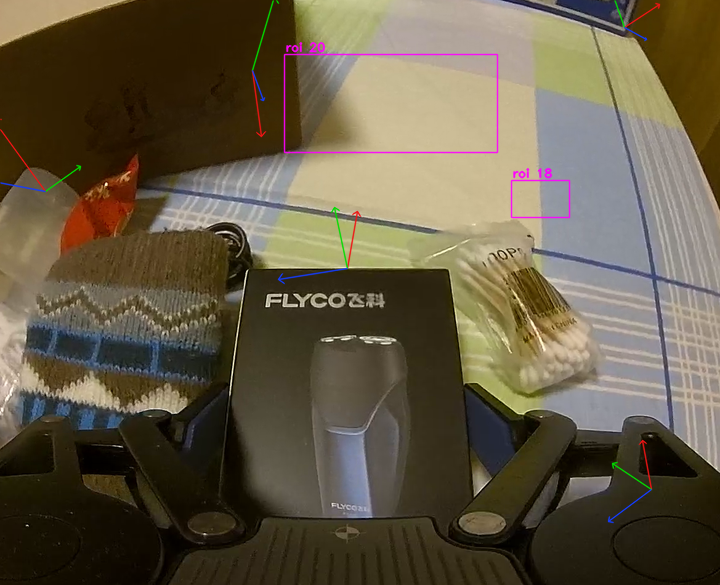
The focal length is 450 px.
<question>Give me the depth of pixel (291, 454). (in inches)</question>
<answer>4.8 inches.</answer>
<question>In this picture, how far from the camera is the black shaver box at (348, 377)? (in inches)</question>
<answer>5.2 inches.</answer>
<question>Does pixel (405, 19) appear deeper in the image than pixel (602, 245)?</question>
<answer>Yes.</answer>
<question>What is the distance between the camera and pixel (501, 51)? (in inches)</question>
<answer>14.0 inches.</answer>
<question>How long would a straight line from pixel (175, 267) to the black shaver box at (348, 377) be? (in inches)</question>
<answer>3.2 inches.</answer>
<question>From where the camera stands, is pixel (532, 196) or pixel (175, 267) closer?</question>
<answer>Pixel (175, 267).</answer>
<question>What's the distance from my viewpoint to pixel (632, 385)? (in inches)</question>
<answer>7.8 inches.</answer>
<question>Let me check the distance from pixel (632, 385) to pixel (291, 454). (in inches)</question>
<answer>6.8 inches.</answer>
